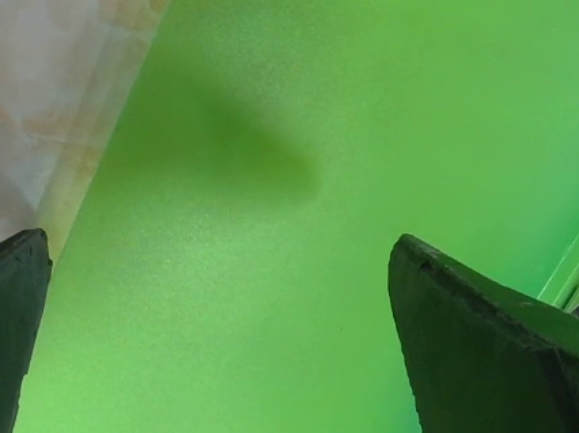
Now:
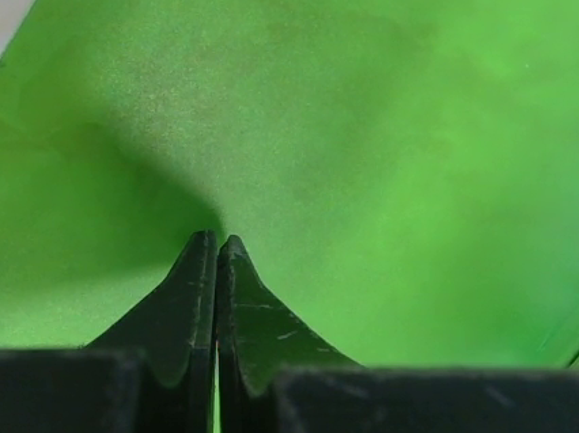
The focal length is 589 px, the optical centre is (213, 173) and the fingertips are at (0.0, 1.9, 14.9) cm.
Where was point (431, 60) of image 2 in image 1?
[439, 33]
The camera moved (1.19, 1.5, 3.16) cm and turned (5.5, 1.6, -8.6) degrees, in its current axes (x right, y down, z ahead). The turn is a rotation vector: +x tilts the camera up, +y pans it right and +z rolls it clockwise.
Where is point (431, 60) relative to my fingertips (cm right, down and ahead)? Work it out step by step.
Match in image 1: (439, 33)
Lens distortion: small
Without the rotation = (439, 33) rotated by (-5.5, -1.6, 8.6) degrees = (431, 125)
Parallax in y = 125 − 60 = 65 px
Pixels from centre = 125 − 173 = -48 px
Depth = (focal length × move down − pixels from centre × move ahead) / parallax = (589 × 1.5 − (-48) × 3.16) / 65 = (883.5 − (-151.68)) / 65 = 1035.18 / 65 = 15.9 cm
Right of the camera = (x − centre x) × depth / focal length = (431 − 213) × 15.9 / 589 = 5.9 cm
Down from the camera = (y − centre y) × depth / focal length = (60 − 173) × 15.9 / 589 = -3.1 cm
Offset = (right, down, depth) − fingertips = (5.9, -3.1, 15.9) − (0.0, 1.9, 14.9) = (5.9, -5.0, 1.0) cm
Between the fingers? no
